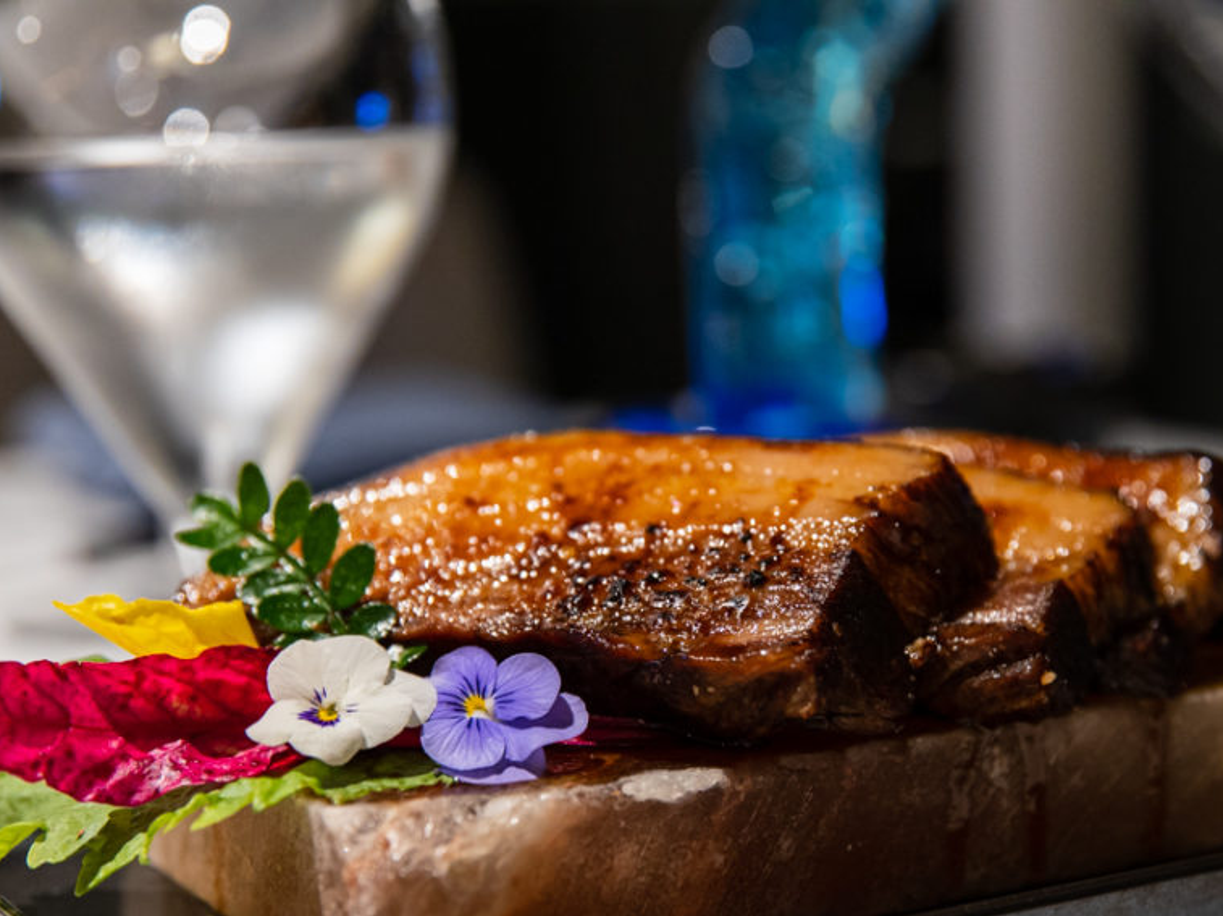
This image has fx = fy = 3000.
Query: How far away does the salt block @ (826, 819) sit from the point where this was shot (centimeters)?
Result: 39.7
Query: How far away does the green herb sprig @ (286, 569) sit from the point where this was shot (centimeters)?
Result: 41.4
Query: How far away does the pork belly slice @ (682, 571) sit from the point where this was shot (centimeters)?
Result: 39.9
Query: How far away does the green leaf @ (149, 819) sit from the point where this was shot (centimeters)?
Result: 39.4
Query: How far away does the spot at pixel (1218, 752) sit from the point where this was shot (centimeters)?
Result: 43.5
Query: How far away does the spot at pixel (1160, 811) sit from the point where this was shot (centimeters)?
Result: 43.0
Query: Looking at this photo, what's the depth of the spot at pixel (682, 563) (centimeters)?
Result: 40.1
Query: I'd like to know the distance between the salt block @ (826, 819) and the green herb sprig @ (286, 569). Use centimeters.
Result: 8.3
